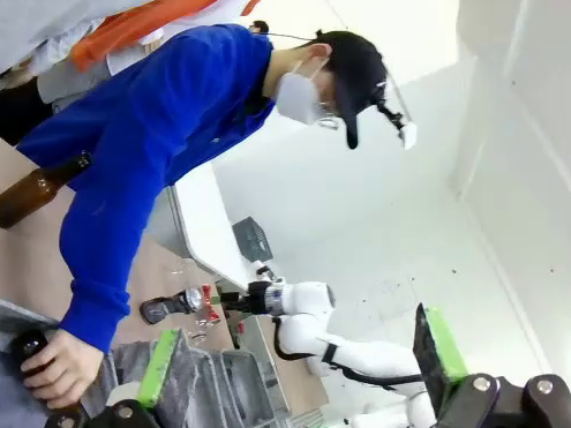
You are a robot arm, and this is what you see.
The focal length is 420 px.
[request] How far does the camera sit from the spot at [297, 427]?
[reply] Approximately 2.057 metres.
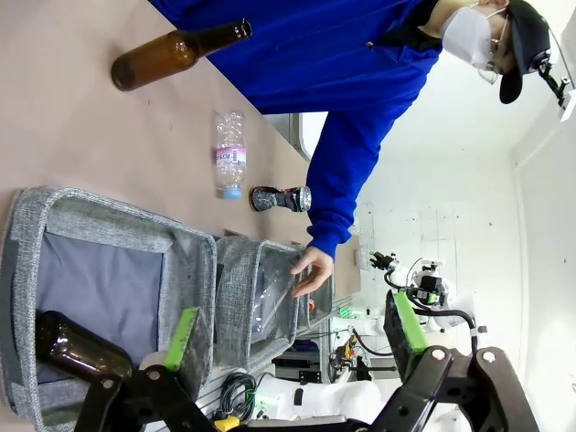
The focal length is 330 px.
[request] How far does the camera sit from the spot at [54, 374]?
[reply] Approximately 0.253 metres.
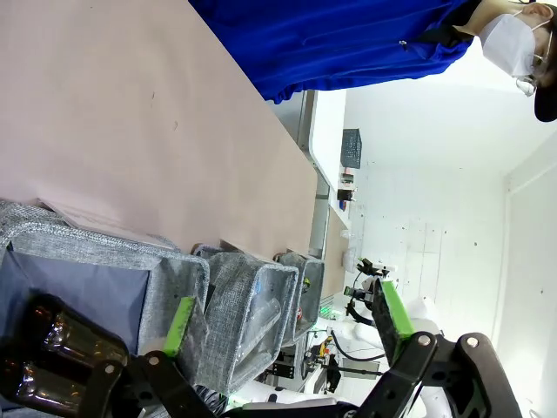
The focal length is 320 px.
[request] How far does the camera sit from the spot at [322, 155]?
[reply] Approximately 1.281 metres.
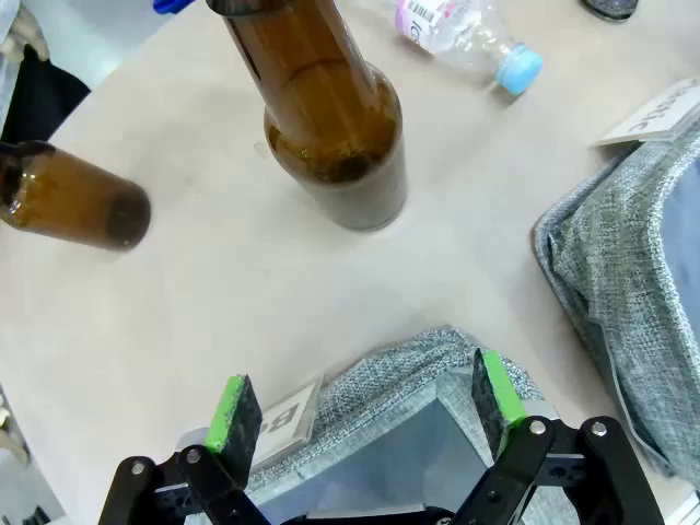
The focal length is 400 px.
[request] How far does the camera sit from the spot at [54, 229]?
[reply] Approximately 0.190 metres.
